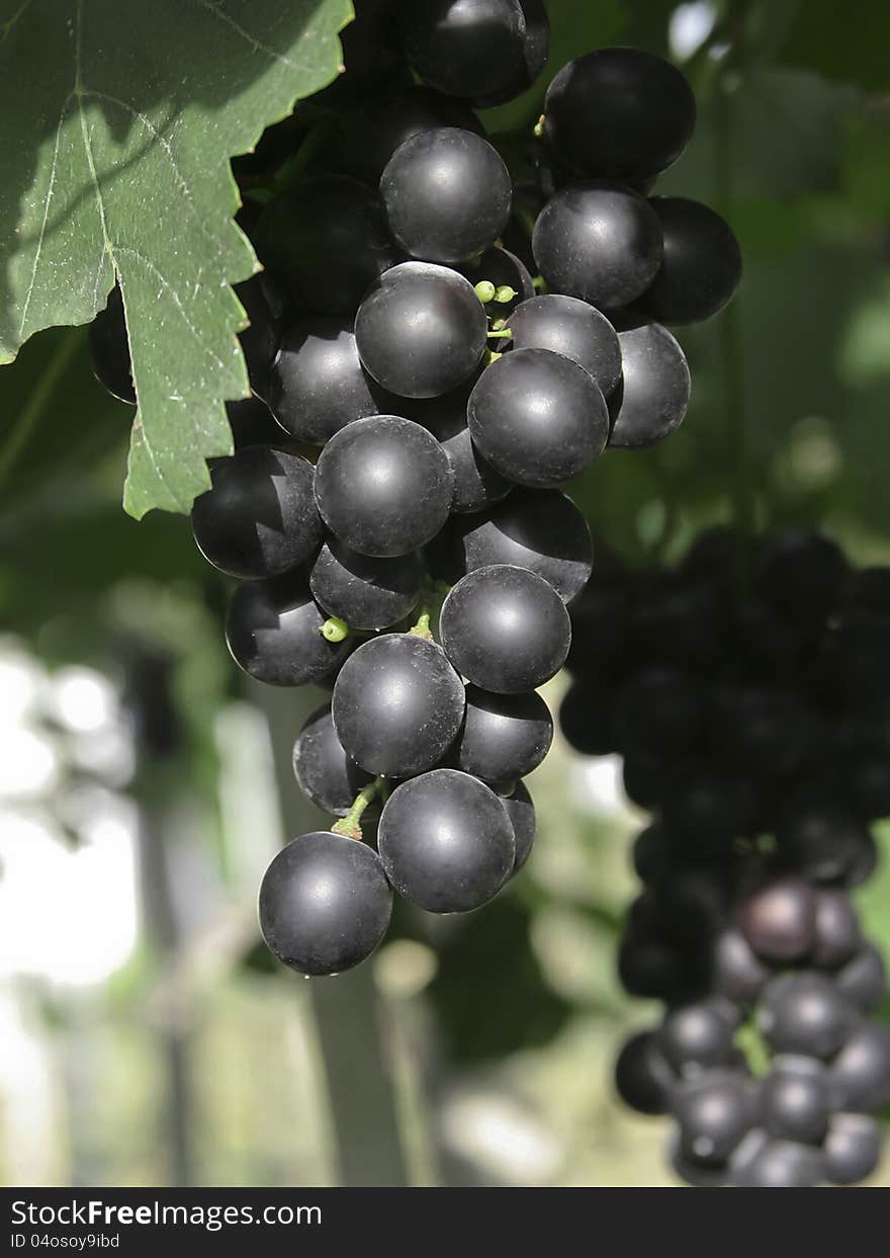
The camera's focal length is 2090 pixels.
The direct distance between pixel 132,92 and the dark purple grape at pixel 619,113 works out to 2 inches.
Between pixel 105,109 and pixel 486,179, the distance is 2 inches.
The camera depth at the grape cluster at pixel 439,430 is 10 inches.
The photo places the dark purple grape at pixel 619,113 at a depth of 10 inches.
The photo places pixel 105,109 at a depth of 10 inches.
